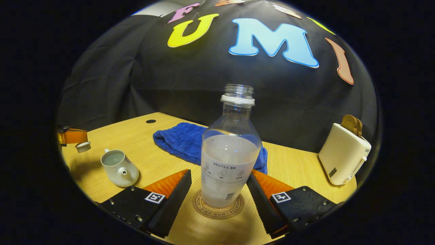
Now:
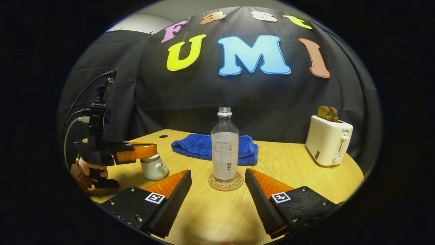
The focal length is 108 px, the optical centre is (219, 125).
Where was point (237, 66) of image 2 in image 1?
[253, 46]
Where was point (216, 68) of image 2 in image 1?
[225, 46]
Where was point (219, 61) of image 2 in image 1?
[230, 40]
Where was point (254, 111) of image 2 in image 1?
[267, 104]
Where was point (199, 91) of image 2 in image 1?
[200, 71]
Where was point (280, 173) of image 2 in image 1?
hidden
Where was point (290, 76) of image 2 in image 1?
[317, 72]
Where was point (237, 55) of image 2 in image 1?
[254, 36]
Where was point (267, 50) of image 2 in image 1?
[293, 38]
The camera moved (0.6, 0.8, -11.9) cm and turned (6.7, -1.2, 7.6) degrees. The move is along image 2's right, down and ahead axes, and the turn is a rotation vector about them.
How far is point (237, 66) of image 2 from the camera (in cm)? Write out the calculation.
Same point in image 1: (253, 46)
Lens distortion: too large to triangulate
Depth ≈ 43.5 cm
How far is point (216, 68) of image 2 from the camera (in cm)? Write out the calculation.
Same point in image 1: (225, 46)
Lens distortion: too large to triangulate
Depth ≈ 47.8 cm
